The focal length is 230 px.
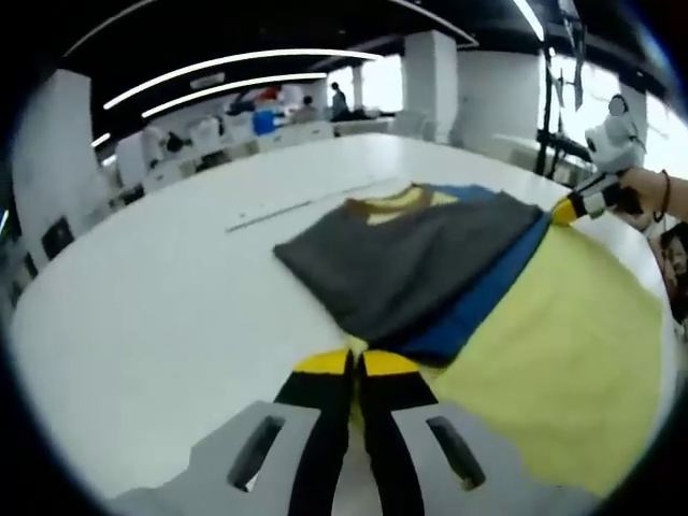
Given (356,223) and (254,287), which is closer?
(254,287)

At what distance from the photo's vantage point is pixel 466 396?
0.094 metres

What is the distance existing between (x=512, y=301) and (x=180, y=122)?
266.39 inches

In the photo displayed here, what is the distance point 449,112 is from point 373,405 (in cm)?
467.4

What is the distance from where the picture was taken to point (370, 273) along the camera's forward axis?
17.6cm

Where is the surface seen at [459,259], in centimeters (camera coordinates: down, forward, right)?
(0.6, 18.2, 9.2)

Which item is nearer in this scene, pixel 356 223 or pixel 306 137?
pixel 356 223

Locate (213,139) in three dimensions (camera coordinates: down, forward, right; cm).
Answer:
(-102.4, 160.3, -126.2)

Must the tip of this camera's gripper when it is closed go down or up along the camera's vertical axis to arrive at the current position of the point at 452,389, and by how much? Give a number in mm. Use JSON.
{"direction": "down", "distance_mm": 24}

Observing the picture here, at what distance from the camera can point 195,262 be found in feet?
0.697

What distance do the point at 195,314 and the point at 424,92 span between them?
4.717 meters

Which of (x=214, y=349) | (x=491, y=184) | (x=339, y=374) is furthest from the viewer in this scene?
(x=491, y=184)

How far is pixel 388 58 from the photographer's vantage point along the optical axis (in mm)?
3882

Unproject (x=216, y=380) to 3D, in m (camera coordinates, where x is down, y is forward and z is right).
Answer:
(0.080, 0.108, -0.085)

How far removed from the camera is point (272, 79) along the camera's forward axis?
4.500 m

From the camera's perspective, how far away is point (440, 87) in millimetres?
3134

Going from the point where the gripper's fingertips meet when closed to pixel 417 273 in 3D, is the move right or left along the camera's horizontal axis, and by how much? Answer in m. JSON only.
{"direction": "right", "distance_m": 0.052}

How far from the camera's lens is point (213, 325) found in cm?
14.4

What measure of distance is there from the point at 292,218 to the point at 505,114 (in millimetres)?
4696

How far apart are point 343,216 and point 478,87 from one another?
16.216 feet

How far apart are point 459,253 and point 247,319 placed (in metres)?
0.184

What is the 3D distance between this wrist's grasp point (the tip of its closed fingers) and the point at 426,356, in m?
0.046

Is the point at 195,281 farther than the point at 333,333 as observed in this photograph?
Yes

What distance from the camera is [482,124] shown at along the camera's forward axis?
11.306 feet

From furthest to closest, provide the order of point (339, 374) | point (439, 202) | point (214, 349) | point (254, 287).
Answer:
1. point (439, 202)
2. point (254, 287)
3. point (214, 349)
4. point (339, 374)

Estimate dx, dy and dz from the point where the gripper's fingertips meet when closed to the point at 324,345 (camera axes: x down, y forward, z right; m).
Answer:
(0.007, 0.008, -0.015)

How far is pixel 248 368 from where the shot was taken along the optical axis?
0.117m
